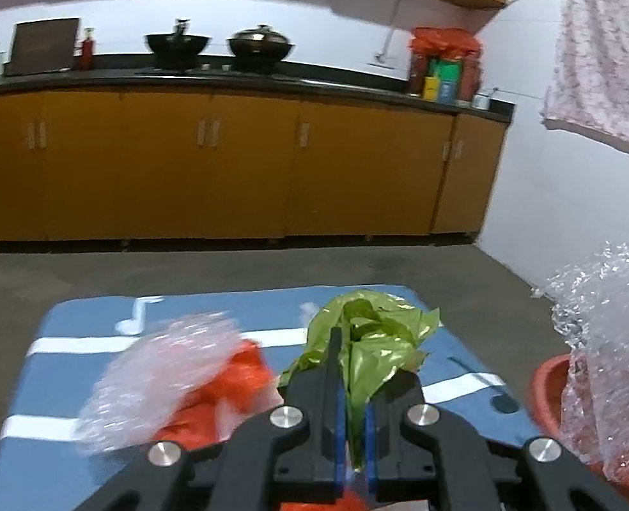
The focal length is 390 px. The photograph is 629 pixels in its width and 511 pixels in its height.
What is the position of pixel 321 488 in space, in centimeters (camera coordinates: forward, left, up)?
(6.6, 0.0, -4.5)

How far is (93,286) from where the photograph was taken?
1369mm

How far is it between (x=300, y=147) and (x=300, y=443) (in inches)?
65.27

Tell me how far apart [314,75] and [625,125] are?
5.288 ft

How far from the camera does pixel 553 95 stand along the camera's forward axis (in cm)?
152.6

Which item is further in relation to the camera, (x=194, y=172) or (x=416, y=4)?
(x=416, y=4)

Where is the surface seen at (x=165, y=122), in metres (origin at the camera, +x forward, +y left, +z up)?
(1.441, 0.608, 0.525)

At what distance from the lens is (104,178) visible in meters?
1.45

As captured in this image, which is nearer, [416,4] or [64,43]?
[64,43]

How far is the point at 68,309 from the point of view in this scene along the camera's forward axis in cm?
46.1

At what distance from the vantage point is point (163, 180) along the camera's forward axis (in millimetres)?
1544

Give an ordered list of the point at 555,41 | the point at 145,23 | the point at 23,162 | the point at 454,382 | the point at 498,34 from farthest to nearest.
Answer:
1. the point at 498,34
2. the point at 145,23
3. the point at 555,41
4. the point at 23,162
5. the point at 454,382

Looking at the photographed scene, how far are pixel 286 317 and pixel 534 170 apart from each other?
175.7 centimetres

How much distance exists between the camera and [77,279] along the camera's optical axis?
4.543ft

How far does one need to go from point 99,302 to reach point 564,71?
2.00 metres

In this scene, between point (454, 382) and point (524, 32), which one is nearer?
point (454, 382)

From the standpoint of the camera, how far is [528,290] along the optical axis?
1759 mm

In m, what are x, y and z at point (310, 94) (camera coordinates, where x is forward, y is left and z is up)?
(1.559, 0.027, 0.678)

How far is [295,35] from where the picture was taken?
6.254 feet

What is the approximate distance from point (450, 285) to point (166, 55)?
1675mm

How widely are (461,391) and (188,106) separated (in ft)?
4.74

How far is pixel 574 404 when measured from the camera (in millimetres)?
221

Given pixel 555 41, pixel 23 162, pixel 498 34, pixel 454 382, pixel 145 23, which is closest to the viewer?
pixel 454 382
